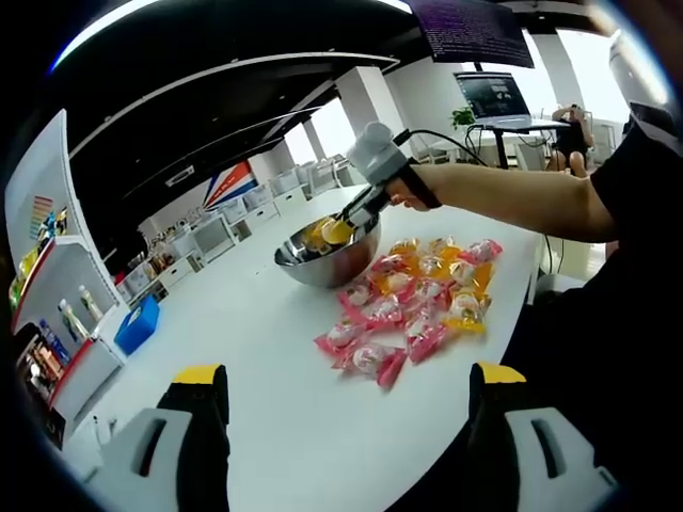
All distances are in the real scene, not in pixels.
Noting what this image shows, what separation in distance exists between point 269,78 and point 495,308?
4287 mm

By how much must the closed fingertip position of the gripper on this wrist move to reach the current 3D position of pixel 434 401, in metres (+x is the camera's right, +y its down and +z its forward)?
(0.081, 0.081, 0.042)

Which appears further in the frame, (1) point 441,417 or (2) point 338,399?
(2) point 338,399

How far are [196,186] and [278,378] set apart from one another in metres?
8.331

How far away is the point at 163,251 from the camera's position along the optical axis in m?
1.864

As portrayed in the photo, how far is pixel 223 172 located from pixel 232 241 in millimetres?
5756

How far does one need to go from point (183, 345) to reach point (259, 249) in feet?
1.585

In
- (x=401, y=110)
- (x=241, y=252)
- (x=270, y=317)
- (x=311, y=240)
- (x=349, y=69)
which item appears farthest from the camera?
(x=401, y=110)

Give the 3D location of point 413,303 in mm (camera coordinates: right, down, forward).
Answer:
(83, 57, 280)

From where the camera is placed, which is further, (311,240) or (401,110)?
(401,110)

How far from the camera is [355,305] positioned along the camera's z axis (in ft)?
1.053

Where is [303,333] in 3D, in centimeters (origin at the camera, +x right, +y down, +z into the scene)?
(-6.9, 11.1, 32.1)

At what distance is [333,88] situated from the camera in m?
4.185

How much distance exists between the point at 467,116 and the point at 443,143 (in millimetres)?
650

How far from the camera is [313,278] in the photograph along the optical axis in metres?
0.335

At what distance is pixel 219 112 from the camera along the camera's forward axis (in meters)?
3.020

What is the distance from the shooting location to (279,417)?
201 millimetres

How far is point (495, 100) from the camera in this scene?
1.961 ft

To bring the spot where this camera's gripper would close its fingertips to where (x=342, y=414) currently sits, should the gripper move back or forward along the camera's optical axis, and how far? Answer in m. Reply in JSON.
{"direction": "forward", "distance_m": 0.064}

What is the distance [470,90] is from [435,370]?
96.5cm

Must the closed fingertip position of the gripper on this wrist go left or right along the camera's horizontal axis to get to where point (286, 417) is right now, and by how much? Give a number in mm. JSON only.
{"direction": "left", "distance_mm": 68}

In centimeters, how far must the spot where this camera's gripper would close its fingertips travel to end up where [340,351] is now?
14.1

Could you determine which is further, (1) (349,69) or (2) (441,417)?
(1) (349,69)

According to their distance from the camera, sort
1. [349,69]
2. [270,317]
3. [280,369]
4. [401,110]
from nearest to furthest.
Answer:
1. [280,369]
2. [270,317]
3. [349,69]
4. [401,110]

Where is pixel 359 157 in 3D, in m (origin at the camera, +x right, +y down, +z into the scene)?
(0.013, -0.140, 0.287)

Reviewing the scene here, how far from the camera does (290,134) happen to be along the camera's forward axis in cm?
579.5

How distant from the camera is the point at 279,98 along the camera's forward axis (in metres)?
3.749
